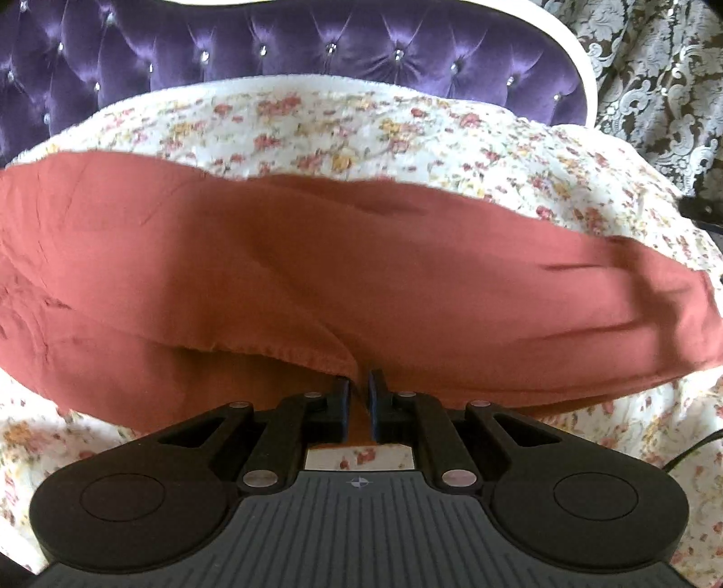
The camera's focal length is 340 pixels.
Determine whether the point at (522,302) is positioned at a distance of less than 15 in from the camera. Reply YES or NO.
YES.

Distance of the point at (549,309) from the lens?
17.7 cm.

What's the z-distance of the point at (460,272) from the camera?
18.0 cm.

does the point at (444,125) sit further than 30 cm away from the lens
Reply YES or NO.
YES.

